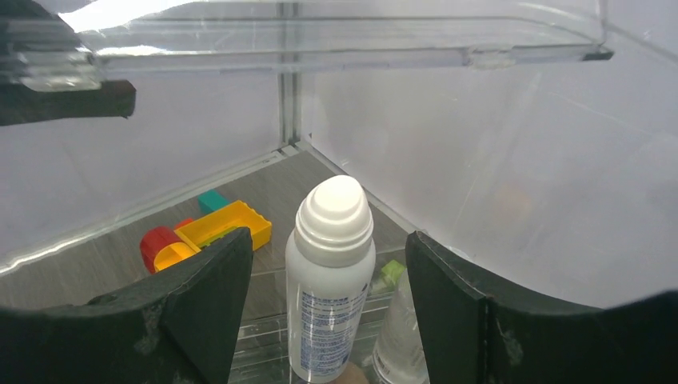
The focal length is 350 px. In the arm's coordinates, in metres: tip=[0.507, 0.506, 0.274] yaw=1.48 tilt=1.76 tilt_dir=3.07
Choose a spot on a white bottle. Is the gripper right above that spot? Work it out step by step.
White bottle: pixel (330, 255)
Spot straight below the gripper: (327, 238)
Gap right in the image ~ 0.002 m
Gap up in the image ~ -0.010 m
Image right, in the arm's axes = (cos(yaw), sin(yaw)) = (cos(1.48), sin(1.48)) = (0.091, 0.996)
Image up, in the arm's axes = (-sin(yaw), cos(yaw)) = (-0.996, 0.091)
Move = gap right * image right + gap up * image up = 0.002 * (0.091, 0.996) + (-0.010) * (-0.996, 0.091) = (0.010, 0.001) m
New position = tip + move = (0.507, 0.506) + (0.010, 0.001) = (0.517, 0.507) m
Length of the move = sqrt(0.010**2 + 0.001**2) = 0.010 m
Lined up (within 0.02 m)? 0.010 < 0.02, so yes
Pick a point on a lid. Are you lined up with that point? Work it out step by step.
Lid: pixel (335, 224)
Spot straight below the gripper: (327, 238)
Gap right in the image ~ 0.002 m
Gap up in the image ~ -0.005 m, ignoring height (the point only appears above the landing spot because of the viewpoint)
Image right, in the arm's axes = (cos(yaw), sin(yaw)) = (cos(1.48), sin(1.48)) = (0.091, 0.996)
Image up, in the arm's axes = (-sin(yaw), cos(yaw)) = (-0.996, 0.091)
Move = gap right * image right + gap up * image up = 0.002 * (0.091, 0.996) + (-0.005) * (-0.996, 0.091) = (0.005, 0.002) m
New position = tip + move = (0.507, 0.506) + (0.005, 0.002) = (0.512, 0.508) m
Length of the move = sqrt(0.005**2 + 0.002**2) = 0.005 m
Lined up (within 0.02 m)? 0.005 < 0.02, so yes
